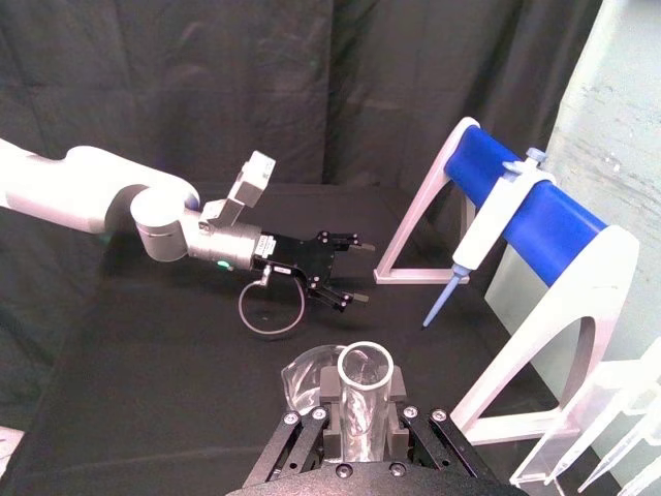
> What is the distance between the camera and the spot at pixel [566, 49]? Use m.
About 0.773 meters from the camera.
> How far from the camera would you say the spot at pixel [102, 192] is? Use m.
0.480 meters.
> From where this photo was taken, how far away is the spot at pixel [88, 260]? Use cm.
The camera is 99.3 centimeters from the spot at pixel [88, 260].
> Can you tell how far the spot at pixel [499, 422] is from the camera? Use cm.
About 46.6 centimeters.
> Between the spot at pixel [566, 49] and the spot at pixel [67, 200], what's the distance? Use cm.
About 88.1 centimeters apart.
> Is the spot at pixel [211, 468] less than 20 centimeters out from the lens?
No
